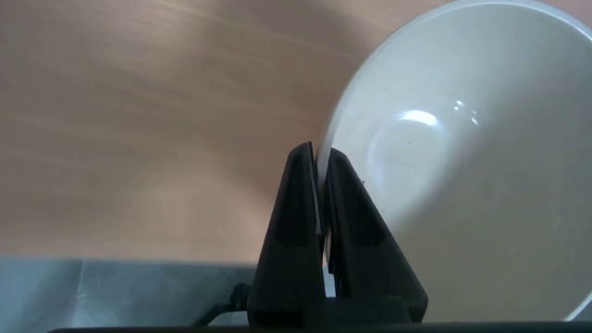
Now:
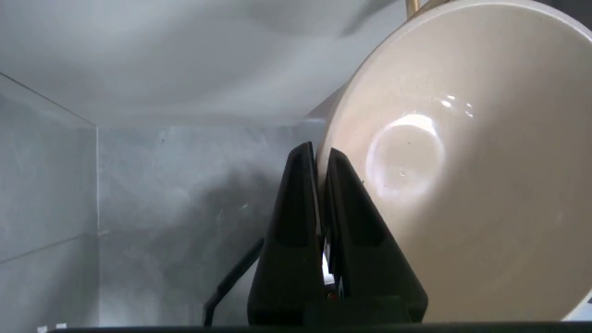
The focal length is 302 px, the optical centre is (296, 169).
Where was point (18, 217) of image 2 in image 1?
[23, 301]
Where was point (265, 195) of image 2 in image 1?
[225, 273]
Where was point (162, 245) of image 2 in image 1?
[130, 310]
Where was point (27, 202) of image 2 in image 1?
[32, 286]
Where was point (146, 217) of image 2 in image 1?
[121, 285]
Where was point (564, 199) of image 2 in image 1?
out of view
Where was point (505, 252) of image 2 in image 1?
out of view
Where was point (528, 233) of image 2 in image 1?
out of view
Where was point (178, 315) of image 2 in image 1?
out of view
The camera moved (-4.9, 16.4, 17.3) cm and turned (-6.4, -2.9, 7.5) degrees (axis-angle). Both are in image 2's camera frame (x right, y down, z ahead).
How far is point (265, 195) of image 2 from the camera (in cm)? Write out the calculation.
Same point in image 1: (225, 273)
Lens distortion: small
Without the rotation = (225, 273) rotated by (6.4, 2.9, -7.5) degrees = (254, 243)
Disparity in y = 243 - 195 = 48 px
Pixels from centre = 243 - 169 = 74 px
Depth = (focal length * move down - pixels from centre * move ahead) / disparity = (302 * 16.4 - 74 * 17.3) / 48 = (4952.8 - 1280.2) / 48 = 3672.6 / 48 = 76.5 cm
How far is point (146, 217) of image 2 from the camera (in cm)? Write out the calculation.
Same point in image 1: (121, 285)
Lens distortion: small
Without the rotation = (121, 285) rotated by (6.4, 2.9, -7.5) degrees = (160, 265)
Disparity in y = 265 - 217 = 48 px
Pixels from centre = 265 - 169 = 96 px
Depth = (focal length * move down - pixels from centre * move ahead) / disparity = (302 * 16.4 - 96 * 17.3) / 48 = (4952.8 - 1660.8) / 48 = 3292 / 48 = 68.6 cm
